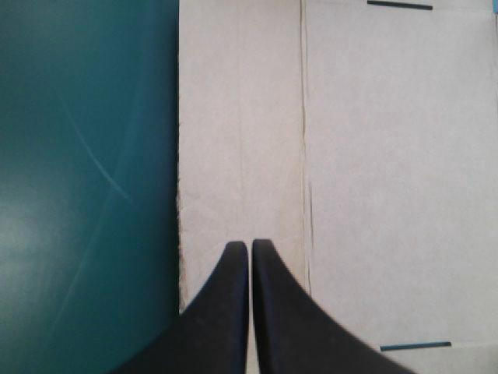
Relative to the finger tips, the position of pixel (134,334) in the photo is lower.
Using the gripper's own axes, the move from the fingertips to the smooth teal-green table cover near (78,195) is 4.5 in to the left, 1.6 in down and 5.6 in forward.
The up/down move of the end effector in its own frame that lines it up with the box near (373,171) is 1.6 in down.
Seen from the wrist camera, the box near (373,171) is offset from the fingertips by 4.0 in to the right.
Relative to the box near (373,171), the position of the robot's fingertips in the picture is lower.
